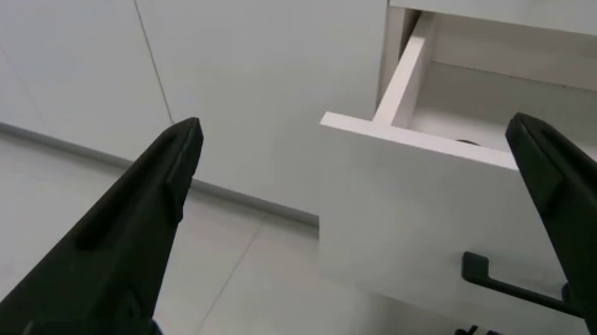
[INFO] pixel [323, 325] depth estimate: 69 cm
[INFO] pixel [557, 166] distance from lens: 10 cm
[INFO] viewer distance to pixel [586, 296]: 9 cm
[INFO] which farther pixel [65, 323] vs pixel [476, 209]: pixel [476, 209]
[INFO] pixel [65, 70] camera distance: 75 cm
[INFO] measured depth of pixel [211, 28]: 57 cm
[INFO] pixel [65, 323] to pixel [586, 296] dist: 10 cm
